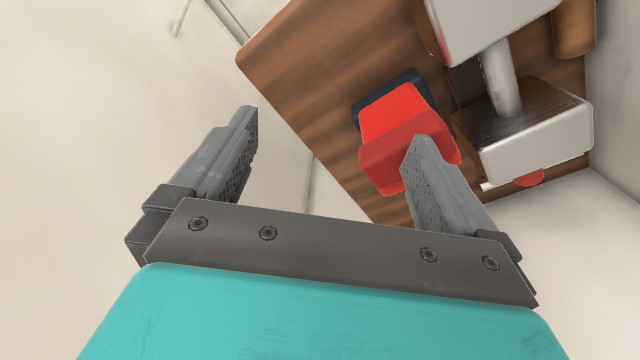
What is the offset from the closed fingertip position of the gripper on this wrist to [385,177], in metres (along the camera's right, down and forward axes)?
(0.044, 0.023, 0.041)

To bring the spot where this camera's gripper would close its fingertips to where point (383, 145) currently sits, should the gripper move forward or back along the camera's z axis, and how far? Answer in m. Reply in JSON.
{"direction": "forward", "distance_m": 0.035}

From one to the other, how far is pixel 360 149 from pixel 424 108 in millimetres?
74

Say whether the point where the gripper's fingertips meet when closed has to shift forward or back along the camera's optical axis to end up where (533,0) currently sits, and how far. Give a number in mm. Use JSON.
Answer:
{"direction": "forward", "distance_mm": 56}

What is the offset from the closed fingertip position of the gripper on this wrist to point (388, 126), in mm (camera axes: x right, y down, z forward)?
(58, -27, 83)

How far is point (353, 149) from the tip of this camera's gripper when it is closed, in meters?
0.285

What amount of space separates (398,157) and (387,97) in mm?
127

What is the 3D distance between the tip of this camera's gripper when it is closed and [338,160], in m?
0.297

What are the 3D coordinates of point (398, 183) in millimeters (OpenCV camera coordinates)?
(67, 3, 204)

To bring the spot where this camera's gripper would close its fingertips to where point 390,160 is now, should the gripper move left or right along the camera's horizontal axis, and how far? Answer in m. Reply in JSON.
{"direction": "right", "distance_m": 0.045}

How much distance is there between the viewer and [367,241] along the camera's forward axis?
0.213 feet

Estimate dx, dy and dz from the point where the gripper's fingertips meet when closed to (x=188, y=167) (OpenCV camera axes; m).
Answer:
(-0.058, 0.020, -0.061)

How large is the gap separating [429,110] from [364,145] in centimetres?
5.5

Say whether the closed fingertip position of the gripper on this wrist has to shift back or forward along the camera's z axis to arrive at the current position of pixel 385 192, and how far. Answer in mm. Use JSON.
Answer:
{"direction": "forward", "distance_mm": 61}

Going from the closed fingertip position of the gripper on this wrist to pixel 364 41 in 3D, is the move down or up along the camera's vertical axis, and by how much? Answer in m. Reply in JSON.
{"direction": "up", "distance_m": 0.161}

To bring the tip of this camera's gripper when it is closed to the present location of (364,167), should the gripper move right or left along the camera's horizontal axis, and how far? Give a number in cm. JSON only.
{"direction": "right", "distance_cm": 2.6}

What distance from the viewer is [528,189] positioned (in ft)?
1.531

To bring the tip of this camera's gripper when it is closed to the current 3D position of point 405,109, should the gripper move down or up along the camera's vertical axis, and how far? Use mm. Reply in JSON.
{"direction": "up", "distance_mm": 44}

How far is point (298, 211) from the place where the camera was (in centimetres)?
83.0

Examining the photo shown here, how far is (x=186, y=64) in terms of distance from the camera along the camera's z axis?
0.682 meters
